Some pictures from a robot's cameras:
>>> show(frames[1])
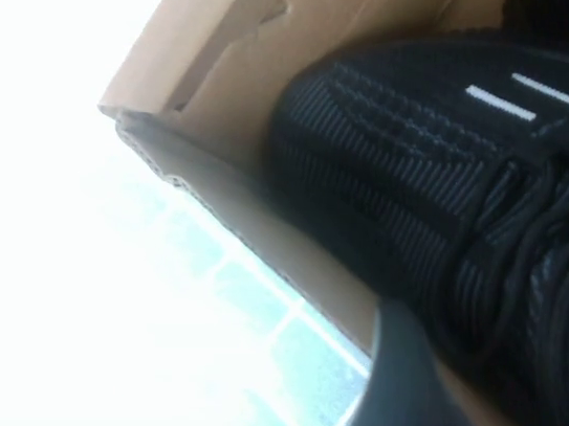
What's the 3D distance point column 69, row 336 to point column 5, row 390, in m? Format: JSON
{"estimate_m": 0.059}
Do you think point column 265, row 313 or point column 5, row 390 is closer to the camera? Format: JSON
{"estimate": "point column 265, row 313"}
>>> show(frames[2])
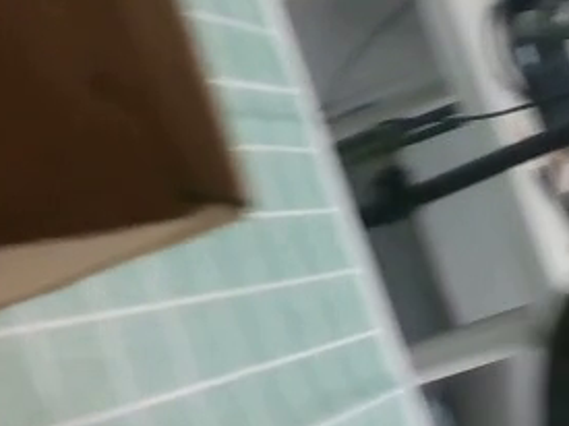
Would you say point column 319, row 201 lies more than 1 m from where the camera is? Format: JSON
{"estimate": false}
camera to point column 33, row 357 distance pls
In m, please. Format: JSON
{"estimate_m": 0.453}
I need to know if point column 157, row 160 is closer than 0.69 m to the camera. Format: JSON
{"estimate": true}
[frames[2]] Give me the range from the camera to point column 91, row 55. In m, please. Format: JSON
{"estimate_m": 0.393}
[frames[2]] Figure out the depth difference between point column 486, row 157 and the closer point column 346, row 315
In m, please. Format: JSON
{"estimate_m": 0.219}
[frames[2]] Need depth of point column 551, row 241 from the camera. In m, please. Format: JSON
{"estimate_m": 1.147}
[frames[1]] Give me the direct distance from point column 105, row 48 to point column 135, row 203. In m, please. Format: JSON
{"estimate_m": 0.110}
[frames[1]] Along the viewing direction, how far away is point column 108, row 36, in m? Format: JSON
{"estimate_m": 0.410}
